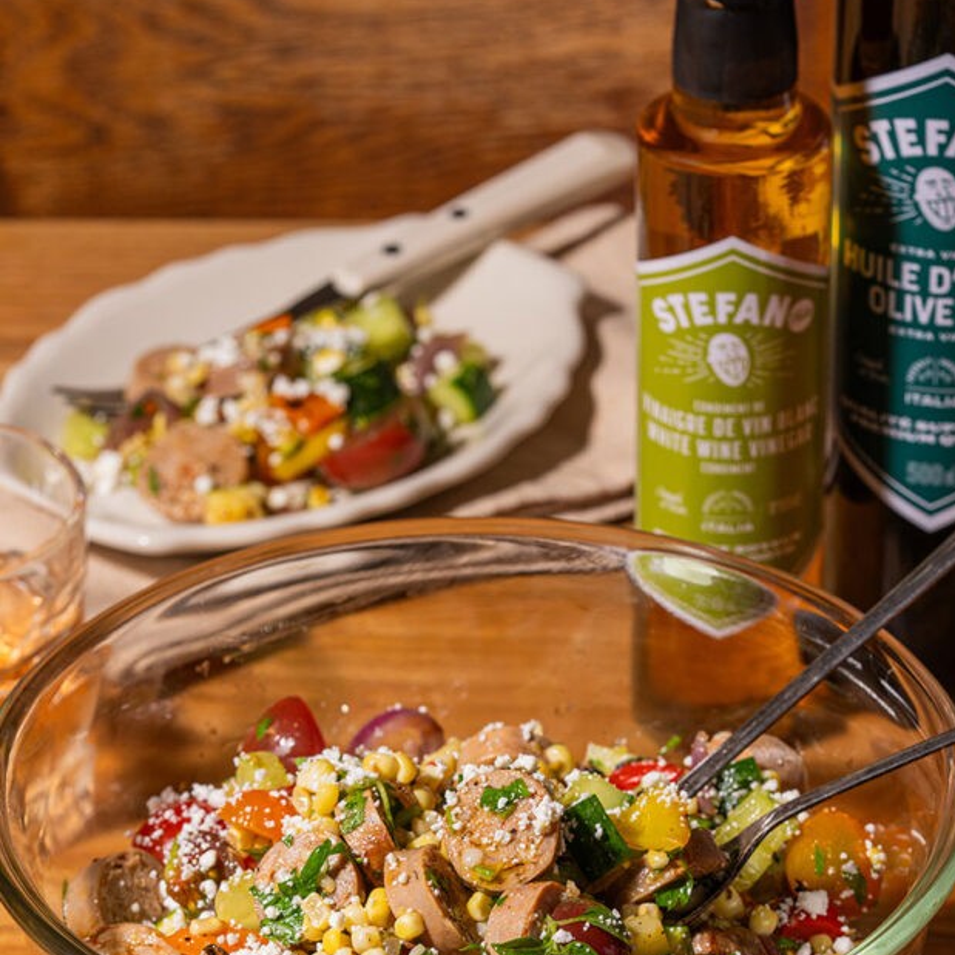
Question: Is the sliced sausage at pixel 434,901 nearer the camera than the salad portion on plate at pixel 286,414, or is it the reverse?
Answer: the sliced sausage

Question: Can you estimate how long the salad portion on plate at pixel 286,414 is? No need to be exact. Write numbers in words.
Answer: one hundred forty-two millimetres

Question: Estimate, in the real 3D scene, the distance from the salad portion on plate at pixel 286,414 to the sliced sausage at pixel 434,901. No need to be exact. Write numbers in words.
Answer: three hundred fifty-eight millimetres

